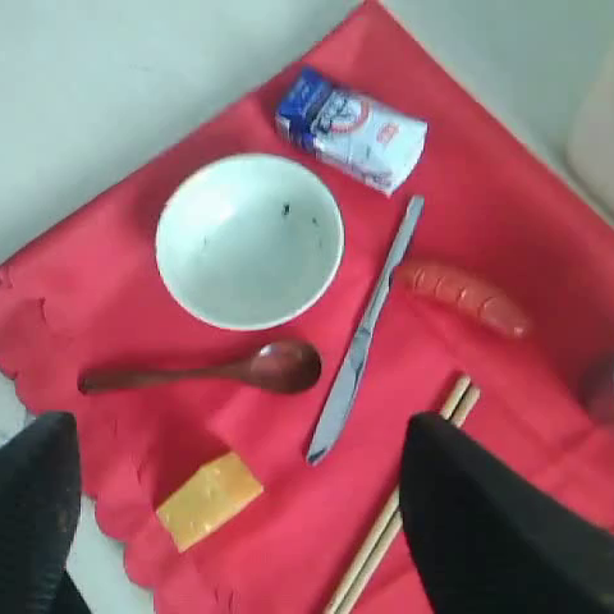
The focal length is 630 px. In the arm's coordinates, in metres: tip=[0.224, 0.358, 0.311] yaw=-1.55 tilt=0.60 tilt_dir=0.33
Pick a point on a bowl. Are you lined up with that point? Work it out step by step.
Bowl: at (250, 242)
Where the gripper would land, going straight down: (325, 430)
Error right in the picture ≈ -0.055 m
Error up in the picture ≈ 0.138 m
Picture right, in the arm's axes = (cos(yaw), sin(yaw)) = (cos(-1.55), sin(-1.55)) = (0.021, -1.000)
Picture up, in the arm's axes = (-sin(yaw), cos(yaw)) = (1.000, 0.021)
Move = error right × picture right + error up × picture up = -0.055 × (0.021, -1.000) + 0.138 × (1.000, 0.021) = (0.137, 0.058) m
New position = tip + move = (0.224, 0.358) + (0.137, 0.058) = (0.361, 0.416) m
Distance to move = √(0.137² + 0.058²) = 0.149 m
Lined up (within 0.02 m)? 0.149 ≥ 0.02, so no
